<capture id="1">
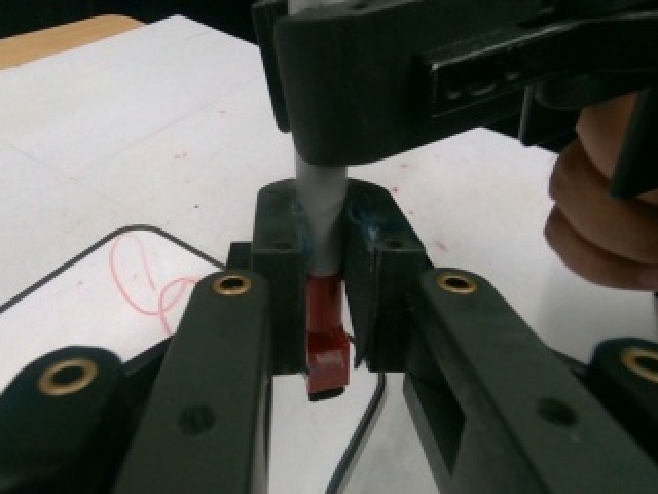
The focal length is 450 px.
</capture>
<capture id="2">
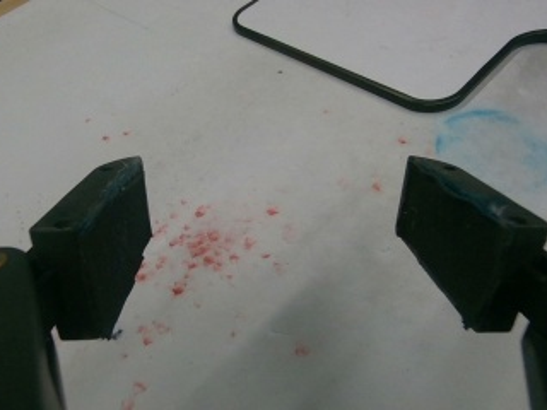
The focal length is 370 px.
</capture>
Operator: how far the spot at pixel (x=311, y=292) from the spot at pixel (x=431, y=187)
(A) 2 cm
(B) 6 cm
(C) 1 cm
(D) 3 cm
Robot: (B) 6 cm
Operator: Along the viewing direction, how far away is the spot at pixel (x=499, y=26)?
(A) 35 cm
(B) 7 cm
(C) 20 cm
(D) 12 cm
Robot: (C) 20 cm
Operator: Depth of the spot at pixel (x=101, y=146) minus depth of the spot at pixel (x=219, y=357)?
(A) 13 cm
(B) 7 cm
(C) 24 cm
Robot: (B) 7 cm
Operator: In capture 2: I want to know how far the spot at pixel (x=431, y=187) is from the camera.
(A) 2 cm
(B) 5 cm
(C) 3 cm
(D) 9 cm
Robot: (D) 9 cm
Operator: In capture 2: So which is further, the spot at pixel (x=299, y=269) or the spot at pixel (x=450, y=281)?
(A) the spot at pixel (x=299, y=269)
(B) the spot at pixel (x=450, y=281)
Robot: (A) the spot at pixel (x=299, y=269)
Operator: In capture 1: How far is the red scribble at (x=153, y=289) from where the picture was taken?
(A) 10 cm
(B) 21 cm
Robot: (B) 21 cm
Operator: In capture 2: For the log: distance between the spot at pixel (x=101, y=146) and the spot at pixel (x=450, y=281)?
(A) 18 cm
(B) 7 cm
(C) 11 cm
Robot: (A) 18 cm
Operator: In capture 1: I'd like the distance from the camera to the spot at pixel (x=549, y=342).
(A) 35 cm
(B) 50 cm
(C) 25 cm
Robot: (C) 25 cm
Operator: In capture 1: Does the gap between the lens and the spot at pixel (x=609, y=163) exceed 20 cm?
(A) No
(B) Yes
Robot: (A) No
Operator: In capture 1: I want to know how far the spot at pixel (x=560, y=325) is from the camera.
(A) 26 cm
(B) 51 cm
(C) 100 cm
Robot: (A) 26 cm
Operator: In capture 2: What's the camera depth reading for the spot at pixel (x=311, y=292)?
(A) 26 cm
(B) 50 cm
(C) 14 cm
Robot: (C) 14 cm
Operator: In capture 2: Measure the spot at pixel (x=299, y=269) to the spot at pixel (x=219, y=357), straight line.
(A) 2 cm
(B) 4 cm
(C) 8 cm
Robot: (B) 4 cm
